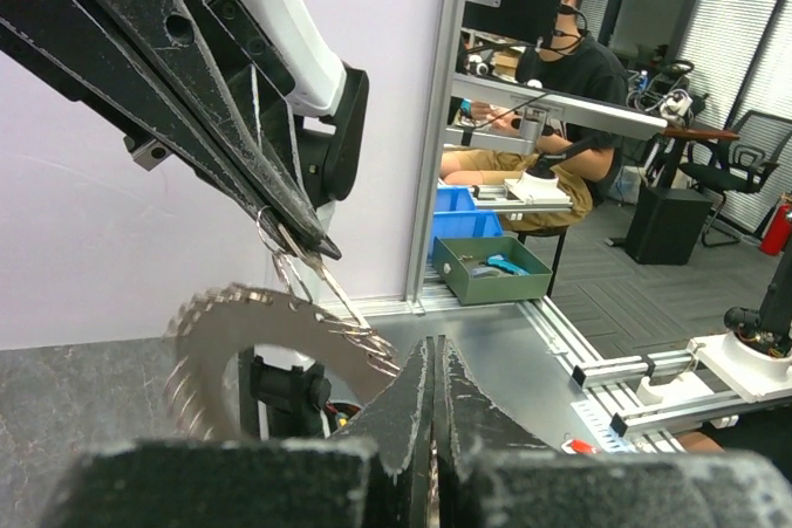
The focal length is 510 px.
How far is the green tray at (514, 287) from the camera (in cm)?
107.9
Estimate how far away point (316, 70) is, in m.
0.424
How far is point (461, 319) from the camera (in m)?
0.967
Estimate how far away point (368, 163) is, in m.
0.829
